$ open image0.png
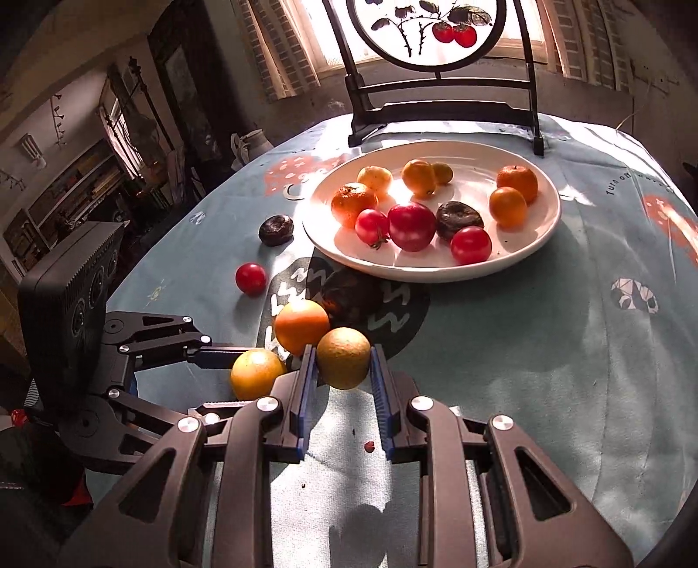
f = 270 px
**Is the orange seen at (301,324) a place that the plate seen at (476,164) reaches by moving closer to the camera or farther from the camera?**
Closer.

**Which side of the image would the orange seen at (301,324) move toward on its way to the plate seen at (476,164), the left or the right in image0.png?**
Right.

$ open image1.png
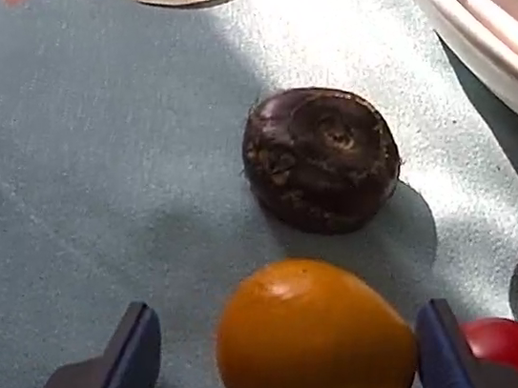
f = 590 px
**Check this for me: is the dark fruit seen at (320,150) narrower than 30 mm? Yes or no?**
No.

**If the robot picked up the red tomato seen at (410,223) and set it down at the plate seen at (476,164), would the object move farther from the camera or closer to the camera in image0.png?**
Farther.

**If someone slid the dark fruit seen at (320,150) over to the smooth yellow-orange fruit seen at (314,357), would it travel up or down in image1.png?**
Down.

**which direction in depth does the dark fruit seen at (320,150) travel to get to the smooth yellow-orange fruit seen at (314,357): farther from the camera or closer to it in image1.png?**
Closer.

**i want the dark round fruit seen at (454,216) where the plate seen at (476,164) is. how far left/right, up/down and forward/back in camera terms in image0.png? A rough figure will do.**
75 mm right / 94 mm up / 83 mm forward.

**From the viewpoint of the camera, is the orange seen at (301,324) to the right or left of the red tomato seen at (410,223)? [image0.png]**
Left.

